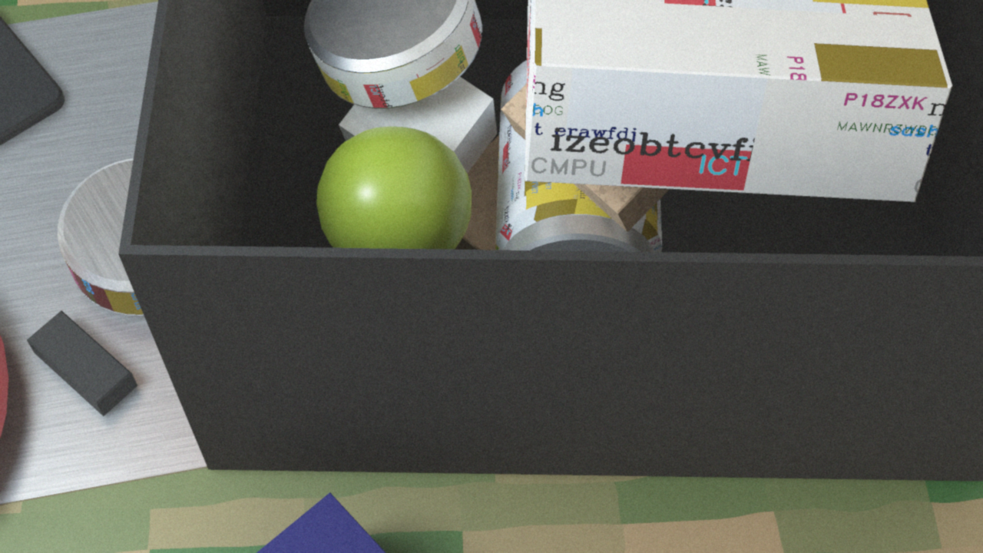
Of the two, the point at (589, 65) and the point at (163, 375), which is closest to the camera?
The point at (589, 65)
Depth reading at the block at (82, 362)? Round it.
32 in
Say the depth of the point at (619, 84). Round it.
24 in
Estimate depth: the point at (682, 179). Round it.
26 in
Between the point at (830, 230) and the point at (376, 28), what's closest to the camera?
The point at (376, 28)
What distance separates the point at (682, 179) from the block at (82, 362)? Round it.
14 in
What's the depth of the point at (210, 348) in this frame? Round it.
27 in
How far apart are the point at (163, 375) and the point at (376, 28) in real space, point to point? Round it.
9 in
